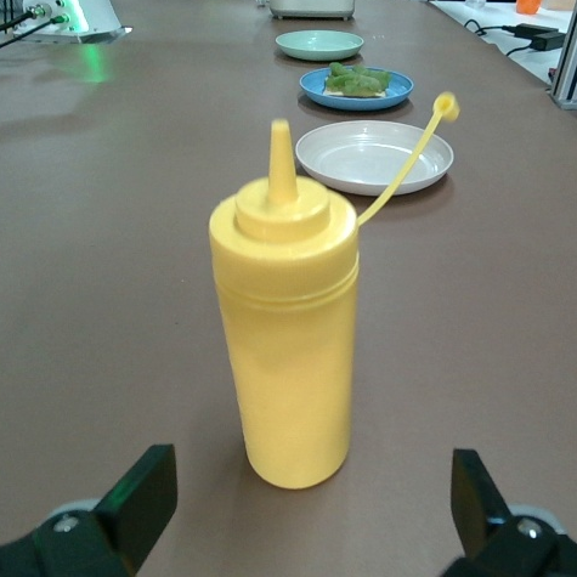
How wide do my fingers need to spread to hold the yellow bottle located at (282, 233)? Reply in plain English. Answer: Roughly 55 millimetres.
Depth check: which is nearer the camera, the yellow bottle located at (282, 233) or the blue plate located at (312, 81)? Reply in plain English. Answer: The yellow bottle.
